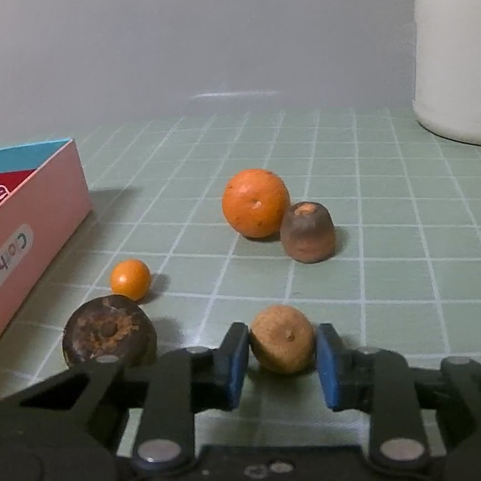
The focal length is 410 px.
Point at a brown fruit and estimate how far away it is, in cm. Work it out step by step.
Position in the image: (306, 229)
Edge pixels: (308, 201), (308, 263)
Apparent size = 263 - 201 = 62 px
Actual size: about 3.3 cm
Distance from the camera = focal length * actual size / apparent size = 410 * 3.3 / 62 = 21.8 cm
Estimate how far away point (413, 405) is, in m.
0.070
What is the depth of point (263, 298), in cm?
20.4
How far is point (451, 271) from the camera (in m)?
0.209
